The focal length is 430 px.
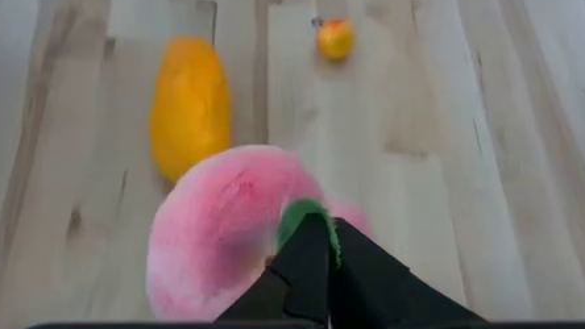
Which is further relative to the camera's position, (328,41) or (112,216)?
(328,41)

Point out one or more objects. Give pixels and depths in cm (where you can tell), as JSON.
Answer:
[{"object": "pink ball", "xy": [223, 248], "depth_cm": 11.8}, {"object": "small green leaf", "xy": [303, 211]}]

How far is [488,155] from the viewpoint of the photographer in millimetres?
332

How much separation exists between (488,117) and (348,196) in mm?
140

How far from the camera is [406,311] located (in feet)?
0.20

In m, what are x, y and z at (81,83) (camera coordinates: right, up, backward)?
(-0.160, 0.061, -0.317)

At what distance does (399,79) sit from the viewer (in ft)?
1.16

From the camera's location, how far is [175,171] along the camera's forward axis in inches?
10.44

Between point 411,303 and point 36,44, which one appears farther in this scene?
point 36,44

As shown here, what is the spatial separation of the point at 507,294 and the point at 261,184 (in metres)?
0.24

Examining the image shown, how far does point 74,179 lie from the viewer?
28.7 cm

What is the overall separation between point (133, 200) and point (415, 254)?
195mm

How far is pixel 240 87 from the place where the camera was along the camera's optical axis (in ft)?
1.09

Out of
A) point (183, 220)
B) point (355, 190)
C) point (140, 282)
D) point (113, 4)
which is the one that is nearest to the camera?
point (183, 220)

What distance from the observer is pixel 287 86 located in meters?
0.34

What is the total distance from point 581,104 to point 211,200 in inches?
14.45

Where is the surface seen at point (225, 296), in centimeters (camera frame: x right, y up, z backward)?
(-1.8, -3.6, -11.6)

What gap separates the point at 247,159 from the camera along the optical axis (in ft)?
0.42
